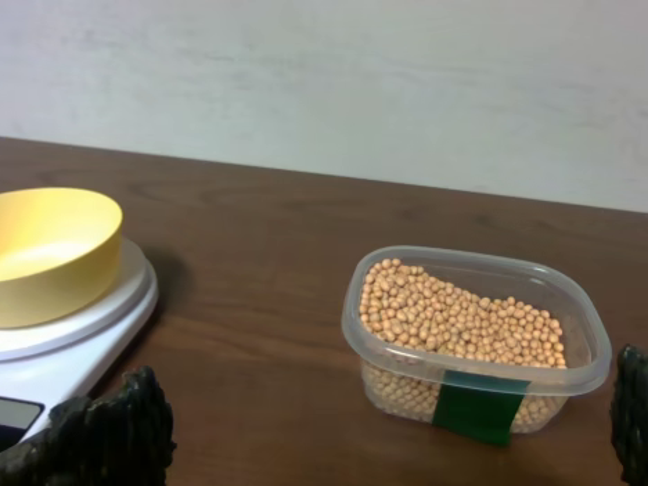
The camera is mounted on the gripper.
**From the bowl seen at (29, 241), is the scale seen at (11, 371) down or up in the frame?
(A) down
(B) up**
(A) down

**gripper needs to avoid the scale seen at (11, 371) — move left or right?
(A) right
(B) left**
(A) right

**quick one: does the bowl seen at (29, 241) have to move left or right to line up with the gripper?
(A) left
(B) right**
(B) right

